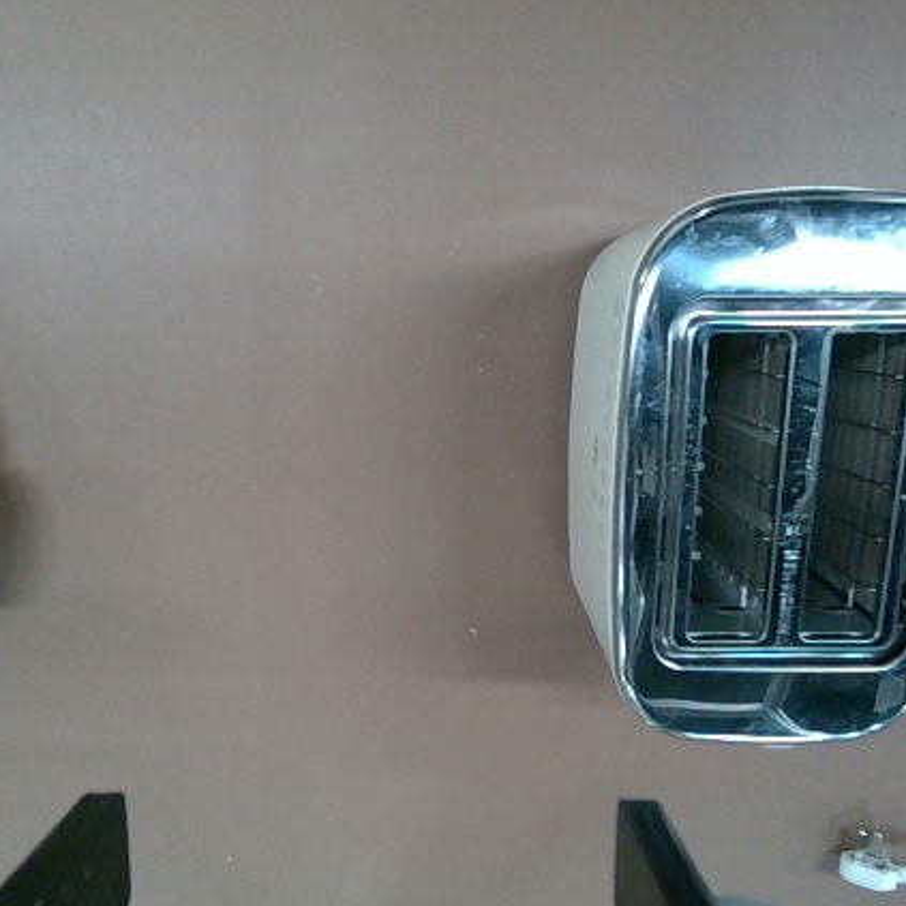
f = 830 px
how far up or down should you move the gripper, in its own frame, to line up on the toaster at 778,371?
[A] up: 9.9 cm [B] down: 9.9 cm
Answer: A
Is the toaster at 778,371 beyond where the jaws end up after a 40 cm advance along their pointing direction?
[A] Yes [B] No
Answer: B
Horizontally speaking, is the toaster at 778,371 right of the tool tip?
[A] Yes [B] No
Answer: A
